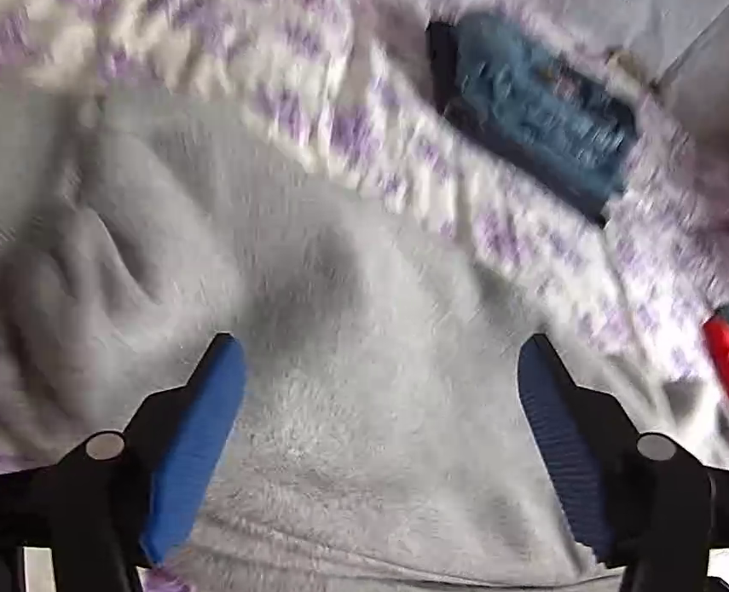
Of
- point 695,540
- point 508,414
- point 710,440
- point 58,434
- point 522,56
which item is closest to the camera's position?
point 695,540

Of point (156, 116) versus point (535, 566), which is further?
point (535, 566)

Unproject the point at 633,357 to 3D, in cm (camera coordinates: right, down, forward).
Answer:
(25.2, 6.5, 45.3)

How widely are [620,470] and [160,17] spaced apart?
0.352 metres

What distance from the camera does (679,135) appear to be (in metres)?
0.883

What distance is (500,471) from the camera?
231 millimetres

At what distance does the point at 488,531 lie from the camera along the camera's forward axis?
209 mm

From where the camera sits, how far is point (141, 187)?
0.509 feet

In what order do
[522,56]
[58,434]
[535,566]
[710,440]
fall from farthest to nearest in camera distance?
1. [522,56]
2. [710,440]
3. [535,566]
4. [58,434]

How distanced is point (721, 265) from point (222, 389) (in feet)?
3.382

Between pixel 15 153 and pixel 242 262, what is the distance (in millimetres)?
87

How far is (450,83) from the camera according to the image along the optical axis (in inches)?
19.48

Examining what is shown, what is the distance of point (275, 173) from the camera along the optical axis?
19.4cm

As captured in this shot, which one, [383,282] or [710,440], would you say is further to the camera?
[710,440]

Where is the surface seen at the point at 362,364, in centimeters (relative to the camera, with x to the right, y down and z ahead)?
(-0.1, 2.7, 20.7)

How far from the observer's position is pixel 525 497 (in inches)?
9.09

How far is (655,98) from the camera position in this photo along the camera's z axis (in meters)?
0.867

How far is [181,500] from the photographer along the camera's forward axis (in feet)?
0.257

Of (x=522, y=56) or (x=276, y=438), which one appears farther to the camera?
(x=522, y=56)

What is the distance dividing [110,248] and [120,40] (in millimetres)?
195

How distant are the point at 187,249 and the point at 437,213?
25.1 centimetres

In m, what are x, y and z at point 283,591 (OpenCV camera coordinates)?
(-0.027, 0.099, 0.153)

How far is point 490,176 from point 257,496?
1.297ft
